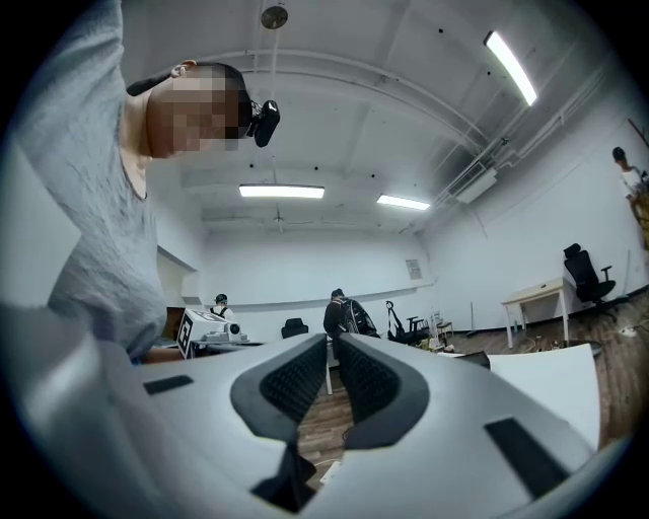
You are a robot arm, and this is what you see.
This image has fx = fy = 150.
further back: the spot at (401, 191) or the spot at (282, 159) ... spot at (401, 191)
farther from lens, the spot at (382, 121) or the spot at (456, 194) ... spot at (456, 194)
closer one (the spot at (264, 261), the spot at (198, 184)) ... spot at (198, 184)
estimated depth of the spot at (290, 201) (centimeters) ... 305
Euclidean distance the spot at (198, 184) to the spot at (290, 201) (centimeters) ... 186
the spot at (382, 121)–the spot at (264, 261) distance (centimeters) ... 345
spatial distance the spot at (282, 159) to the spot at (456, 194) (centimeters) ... 341
